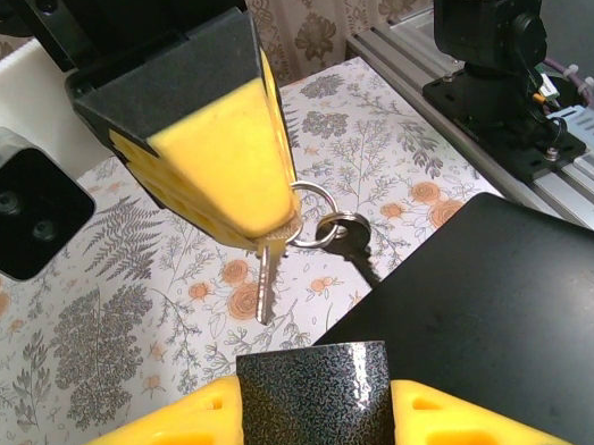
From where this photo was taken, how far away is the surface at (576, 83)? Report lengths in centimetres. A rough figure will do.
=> 48 centimeters
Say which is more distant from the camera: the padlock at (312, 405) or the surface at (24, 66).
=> the surface at (24, 66)
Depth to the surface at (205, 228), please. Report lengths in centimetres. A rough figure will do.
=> 15 centimeters
